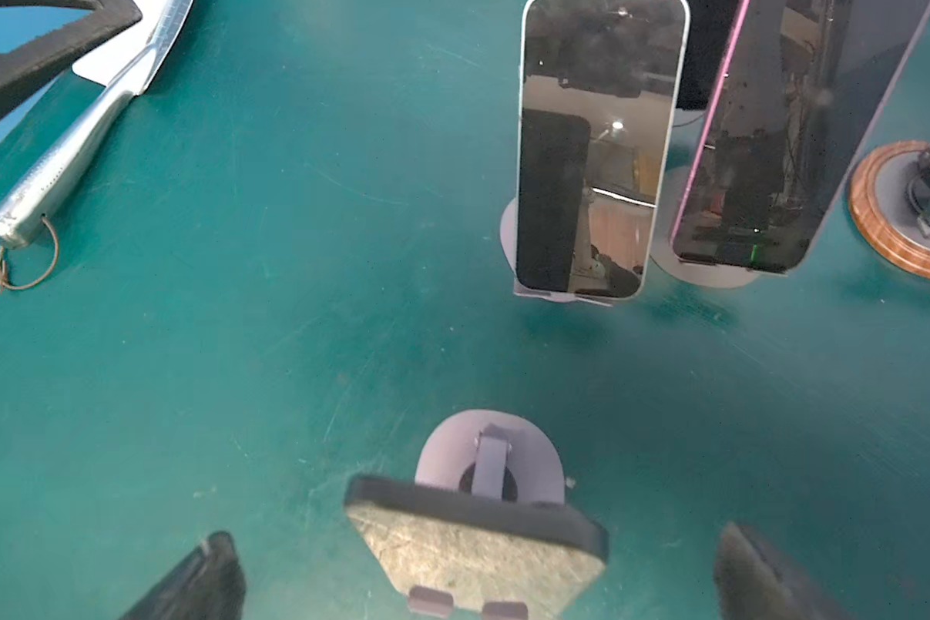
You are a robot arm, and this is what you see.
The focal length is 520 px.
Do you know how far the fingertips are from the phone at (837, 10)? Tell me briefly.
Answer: Close to 24.7 centimetres.
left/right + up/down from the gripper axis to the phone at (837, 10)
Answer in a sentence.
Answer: Shift 15.7 centimetres to the right and 7.8 centimetres up.
